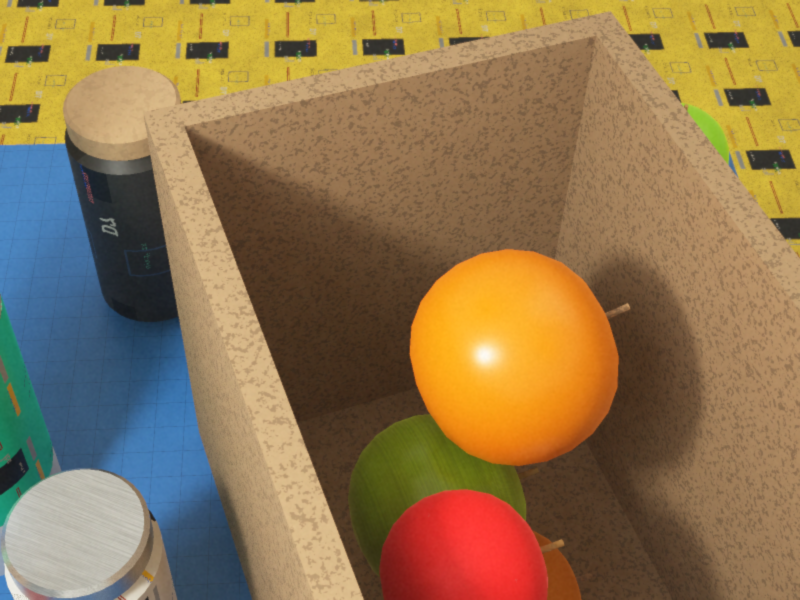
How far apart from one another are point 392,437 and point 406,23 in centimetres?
184.2

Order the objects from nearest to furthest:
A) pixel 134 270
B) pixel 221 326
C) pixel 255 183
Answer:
pixel 221 326 < pixel 255 183 < pixel 134 270

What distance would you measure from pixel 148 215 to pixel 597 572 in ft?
0.925

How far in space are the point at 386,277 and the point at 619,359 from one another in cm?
11.5

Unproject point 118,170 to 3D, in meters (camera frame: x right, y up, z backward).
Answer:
(-0.135, 0.062, -0.591)

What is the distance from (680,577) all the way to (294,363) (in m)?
0.209

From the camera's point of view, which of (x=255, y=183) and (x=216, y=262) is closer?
(x=216, y=262)

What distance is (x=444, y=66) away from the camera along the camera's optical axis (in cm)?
49.4

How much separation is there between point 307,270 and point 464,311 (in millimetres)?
139

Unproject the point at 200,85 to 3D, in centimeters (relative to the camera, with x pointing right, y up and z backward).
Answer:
(-34.3, 36.9, -211.6)

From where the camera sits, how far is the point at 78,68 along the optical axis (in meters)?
2.136

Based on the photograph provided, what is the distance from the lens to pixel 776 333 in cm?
43.5

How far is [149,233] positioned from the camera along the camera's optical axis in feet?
2.053

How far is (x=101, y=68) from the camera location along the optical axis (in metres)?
2.138

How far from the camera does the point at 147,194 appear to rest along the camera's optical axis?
605mm

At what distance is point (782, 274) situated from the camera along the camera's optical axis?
0.427 metres

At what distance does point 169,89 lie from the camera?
602mm

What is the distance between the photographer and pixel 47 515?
46.6cm

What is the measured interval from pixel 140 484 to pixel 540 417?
0.267 m

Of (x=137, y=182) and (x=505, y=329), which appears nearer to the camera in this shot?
(x=505, y=329)

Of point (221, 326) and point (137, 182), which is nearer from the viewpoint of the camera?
point (221, 326)

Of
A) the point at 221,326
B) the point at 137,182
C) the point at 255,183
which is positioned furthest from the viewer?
the point at 137,182

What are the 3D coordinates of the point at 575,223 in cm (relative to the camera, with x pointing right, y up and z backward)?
(8.3, 3.6, -58.0)
